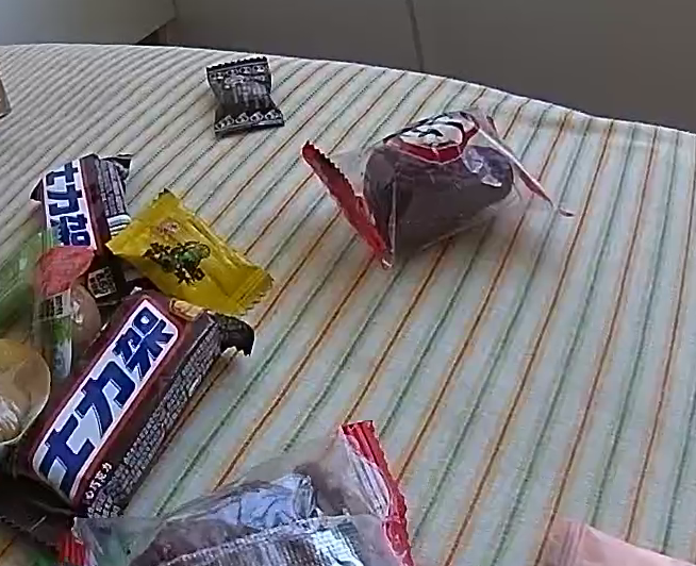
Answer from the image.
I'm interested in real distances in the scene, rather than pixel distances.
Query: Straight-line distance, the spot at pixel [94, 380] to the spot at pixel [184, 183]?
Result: 4 in
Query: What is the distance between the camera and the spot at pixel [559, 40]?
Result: 23 in
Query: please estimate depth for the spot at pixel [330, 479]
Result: 5 in
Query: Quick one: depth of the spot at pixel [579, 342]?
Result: 7 in
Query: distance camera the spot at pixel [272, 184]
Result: 9 in
